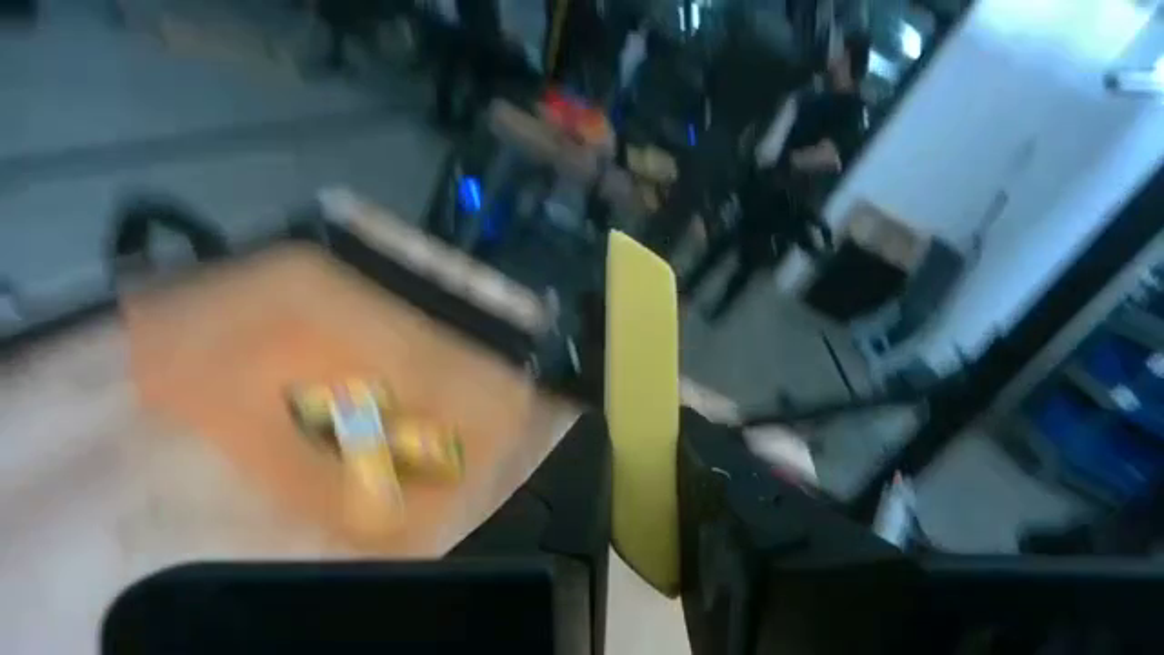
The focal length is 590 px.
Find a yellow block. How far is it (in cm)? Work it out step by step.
Pixel: (641, 279)
Edges: (606, 413), (677, 413)
Apparent size = 677 - 606 = 71 px
Real size ≈ 1.2 cm
Distance from the camera = focal length · real size / apparent size = 590 · 1.2 / 71 = 10.0 cm
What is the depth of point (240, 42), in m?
3.930
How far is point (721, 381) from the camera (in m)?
3.009
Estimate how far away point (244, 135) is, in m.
2.835
